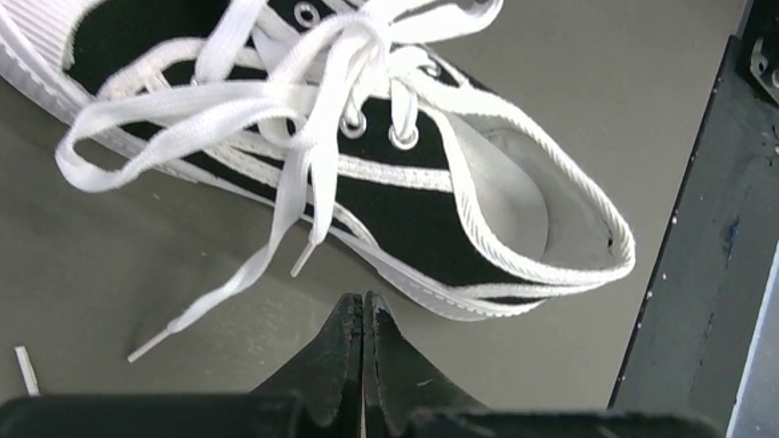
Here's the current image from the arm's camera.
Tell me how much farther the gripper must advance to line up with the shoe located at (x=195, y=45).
Roughly 6.0 cm ahead of the tips.
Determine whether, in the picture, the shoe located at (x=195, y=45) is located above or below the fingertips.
The shoe located at (x=195, y=45) appears above the fingertips in the picture.
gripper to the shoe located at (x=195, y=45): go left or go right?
The shoe located at (x=195, y=45)? left.
